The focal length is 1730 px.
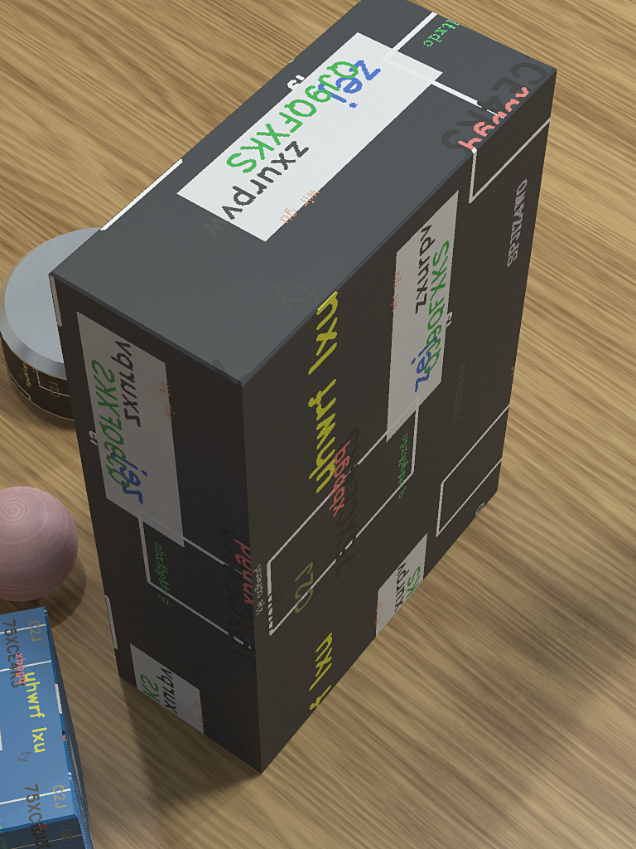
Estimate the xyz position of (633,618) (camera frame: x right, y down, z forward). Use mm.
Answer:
(119, 73, 650)

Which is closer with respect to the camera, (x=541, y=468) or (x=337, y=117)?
(x=337, y=117)

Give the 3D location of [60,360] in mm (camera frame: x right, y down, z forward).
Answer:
(-102, -25, 682)

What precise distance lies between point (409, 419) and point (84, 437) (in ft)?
0.353

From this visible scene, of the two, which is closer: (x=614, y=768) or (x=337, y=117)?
(x=337, y=117)

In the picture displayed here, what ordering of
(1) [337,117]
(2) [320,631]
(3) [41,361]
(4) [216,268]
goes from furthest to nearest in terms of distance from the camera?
(3) [41,361] > (2) [320,631] > (1) [337,117] > (4) [216,268]

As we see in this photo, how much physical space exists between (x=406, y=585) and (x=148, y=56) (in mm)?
337

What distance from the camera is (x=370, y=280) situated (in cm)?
47.6

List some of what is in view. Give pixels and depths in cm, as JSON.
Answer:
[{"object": "box", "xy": [304, 363], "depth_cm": 46.6}]

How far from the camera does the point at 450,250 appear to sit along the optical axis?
51.6cm

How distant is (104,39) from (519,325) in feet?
1.129

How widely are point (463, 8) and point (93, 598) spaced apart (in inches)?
15.17

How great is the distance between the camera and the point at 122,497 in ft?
1.736

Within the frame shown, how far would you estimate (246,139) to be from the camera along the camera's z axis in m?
0.496

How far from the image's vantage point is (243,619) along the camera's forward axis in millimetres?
533

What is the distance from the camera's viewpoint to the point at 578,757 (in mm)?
614

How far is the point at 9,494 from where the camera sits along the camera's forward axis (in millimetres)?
634

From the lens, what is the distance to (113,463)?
518mm
